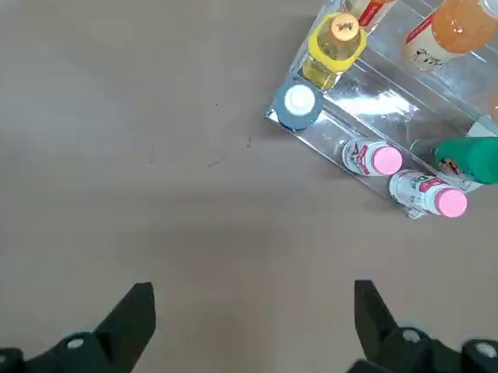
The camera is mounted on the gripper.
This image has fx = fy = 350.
Of the orange cap at pixel (345, 26) and the green bottle at pixel (493, 162), the one the claw is nearest to is the orange cap.
The TCP must translate sideways to align with the blue-capped bottle at pixel (299, 102), by 1.5 in right.
The blue-capped bottle at pixel (299, 102) lies at roughly 17.6 in from the camera.
To be aimed dead at the blue-capped bottle at pixel (299, 102), I should move in my camera view up.
